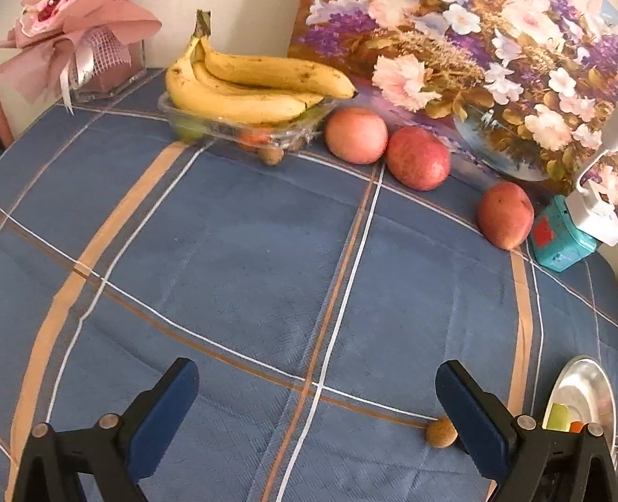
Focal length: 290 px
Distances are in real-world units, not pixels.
- straight-line distance the point at column 174, row 485 to the point at column 420, row 123: 17.7 in
- far object the point at column 174, row 485 vs the point at column 503, row 143: the point at column 503, row 143
- the point at column 232, row 283 camera range: 8.8 in
